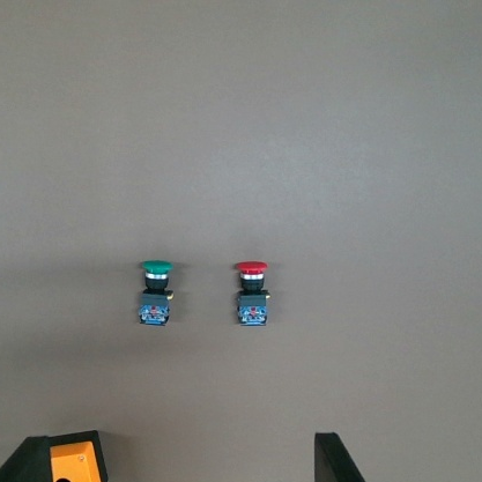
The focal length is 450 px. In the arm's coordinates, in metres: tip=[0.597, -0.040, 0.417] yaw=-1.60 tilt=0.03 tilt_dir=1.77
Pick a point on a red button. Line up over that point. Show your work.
Red button: pixel (250, 293)
Where the gripper would land: (210, 285)
Offset right in the picture ~ 0.051 m
Offset up in the picture ~ -0.008 m
Picture right, in the arm's axes = (cos(yaw), sin(yaw)) = (cos(-1.60), sin(-1.60)) = (-0.029, -1.000)
Picture up, in the arm's axes = (-sin(yaw), cos(yaw)) = (1.000, -0.029)
Move = offset right * picture right + offset up * picture up = 0.051 * (-0.029, -1.000) + (-0.008) * (1.000, -0.029) = (-0.009, -0.051) m
Target = tip + move = (0.597, -0.040) + (-0.009, -0.051) = (0.588, -0.091) m
Length of the move = sqrt((-0.009)**2 + (-0.051)**2) = 0.052 m
Already lined up (within 0.02 m)? 0.052 >= 0.02, so no
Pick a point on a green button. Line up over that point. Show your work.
Green button: pixel (154, 293)
Where the gripper would land: (210, 285)
Offset right in the picture ~ -0.069 m
Offset up in the picture ~ -0.006 m
Picture right, in the arm's axes = (cos(yaw), sin(yaw)) = (cos(-1.60), sin(-1.60)) = (-0.029, -1.000)
Picture up, in the arm's axes = (-sin(yaw), cos(yaw)) = (1.000, -0.029)
Move = offset right * picture right + offset up * picture up = -0.069 * (-0.029, -1.000) + (-0.006) * (1.000, -0.029) = (-0.004, 0.069) m
Target = tip + move = (0.597, -0.040) + (-0.004, 0.069) = (0.593, 0.029) m
Length of the move = sqrt((-0.004)**2 + 0.069**2) = 0.069 m
Already lined up (within 0.02 m)? 0.069 >= 0.02, so no
